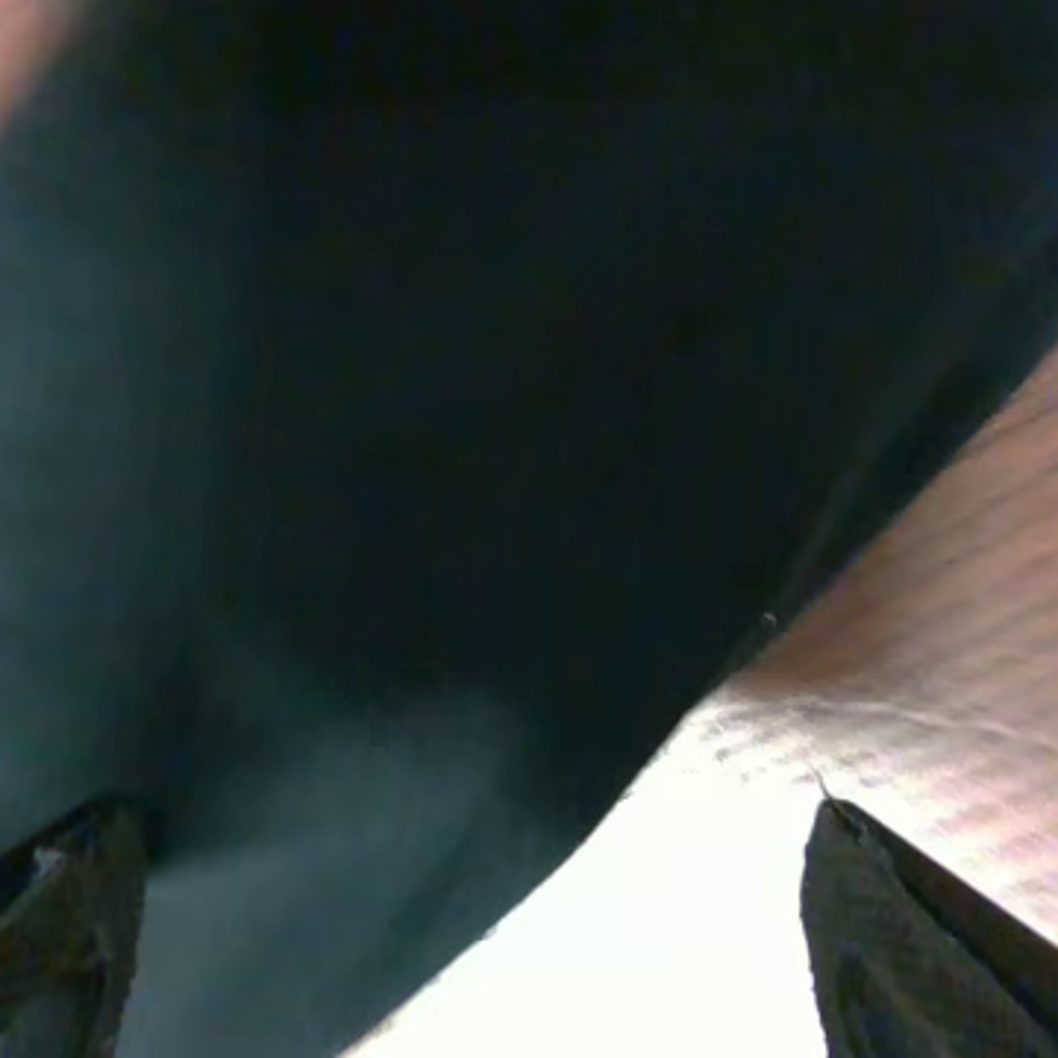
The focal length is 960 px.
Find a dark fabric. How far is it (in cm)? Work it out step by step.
Pixel: (445, 336)
Opposite edges: (19, 115), (665, 732)
Size in pixels = sqrt((665 - 19)^2 + (732 - 115)^2) = 893 px
Real size ≈ 10.2 cm
Depth = focal length * real size / size in pixels = 960 * 10.2 / 893 = 11.0 cm
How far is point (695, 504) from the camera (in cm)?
10.3
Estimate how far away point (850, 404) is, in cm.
9.8
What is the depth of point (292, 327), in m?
0.107
